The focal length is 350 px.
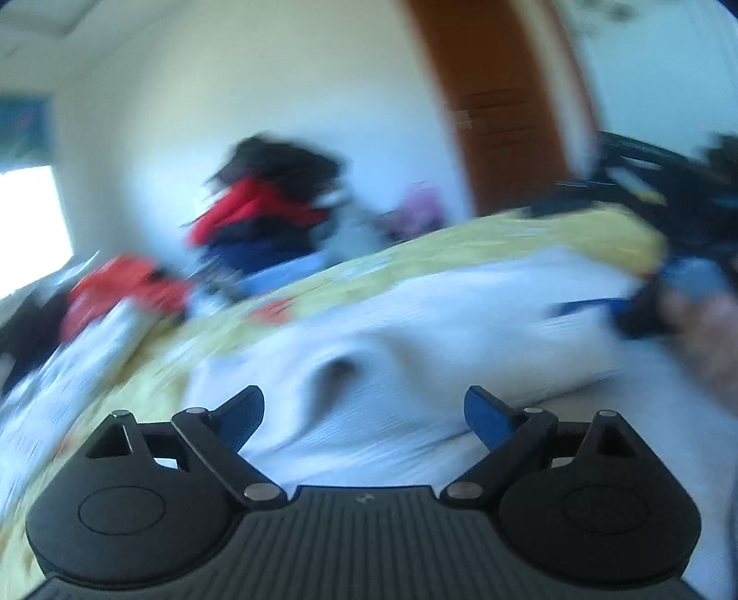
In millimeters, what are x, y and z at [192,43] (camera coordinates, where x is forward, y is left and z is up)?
(1736, 1254, 1930)

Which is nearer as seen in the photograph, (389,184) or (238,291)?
(238,291)

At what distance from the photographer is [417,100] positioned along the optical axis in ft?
6.496

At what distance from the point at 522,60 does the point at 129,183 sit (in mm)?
3096

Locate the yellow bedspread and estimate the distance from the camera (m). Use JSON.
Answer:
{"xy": [507, 240], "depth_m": 0.508}

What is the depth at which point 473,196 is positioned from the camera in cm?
216.7

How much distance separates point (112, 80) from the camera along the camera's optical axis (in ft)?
5.810

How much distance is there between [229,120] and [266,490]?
2.500 metres

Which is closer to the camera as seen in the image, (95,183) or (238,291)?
(238,291)

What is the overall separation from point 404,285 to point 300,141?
1.997 m

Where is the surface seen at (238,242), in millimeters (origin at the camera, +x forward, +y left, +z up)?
(1522, 581, 298)

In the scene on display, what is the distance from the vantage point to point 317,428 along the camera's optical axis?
0.212 metres

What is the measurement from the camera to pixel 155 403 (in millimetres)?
333

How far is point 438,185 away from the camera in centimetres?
217.7

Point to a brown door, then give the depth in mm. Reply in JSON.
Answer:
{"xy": [498, 101], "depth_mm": 1943}

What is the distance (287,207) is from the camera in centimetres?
165.2

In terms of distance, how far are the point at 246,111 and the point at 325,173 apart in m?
0.765

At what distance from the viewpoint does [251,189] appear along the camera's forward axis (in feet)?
5.029

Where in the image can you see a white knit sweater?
[415,323]

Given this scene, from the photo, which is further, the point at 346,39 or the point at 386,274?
the point at 346,39

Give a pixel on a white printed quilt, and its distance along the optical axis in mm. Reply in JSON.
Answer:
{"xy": [69, 369], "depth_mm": 396}
